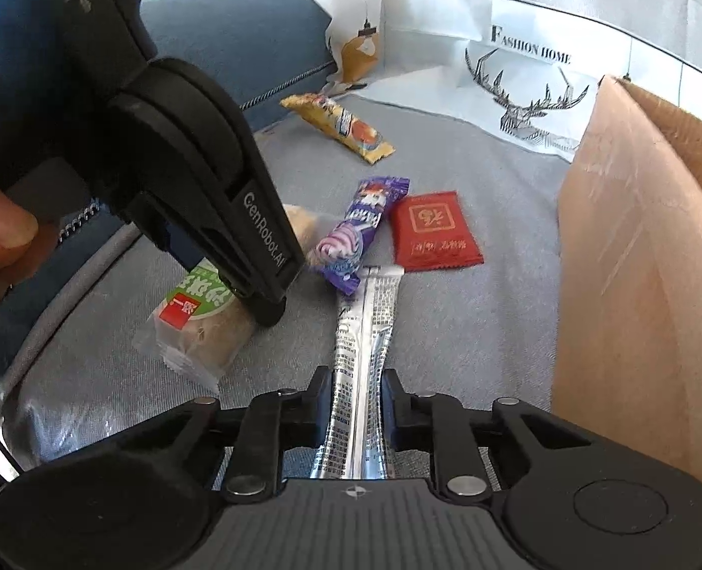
Prompt: How far into the scene is the silver stick sachet @ (365, 349), counting from the camera?
a. 16 centimetres
b. 32 centimetres
Response: a.

Prompt: How far into the scene is point (126, 359), counting from the camera?
a. 18 centimetres
b. 57 centimetres
c. 32 centimetres
d. 10 centimetres
Response: a.

Prompt: How far into the scene is point (629, 119), counting from the camera?
a. 43 centimetres
b. 9 centimetres
c. 15 centimetres
d. 26 centimetres
Response: c.

Prompt: How far into the scene is point (588, 378), counting from the camera?
a. 14 centimetres
b. 60 centimetres
c. 29 centimetres
d. 124 centimetres
Response: a.

Prompt: How far into the scene is point (470, 259), counting from the camera?
a. 23 centimetres
b. 43 centimetres
c. 13 centimetres
Response: a.

Prompt: How far into the scene is point (224, 402), counting from the camera?
a. 17 centimetres
b. 11 centimetres
Response: a.

Prompt: Point (507, 111) further away than point (346, 275)?
a. No
b. Yes
Response: b.

Prompt: what's the real distance point (507, 111) to the silver stick sachet @ (365, 349)
a. 15 centimetres
b. 31 centimetres
c. 21 centimetres
d. 44 centimetres
Response: d.

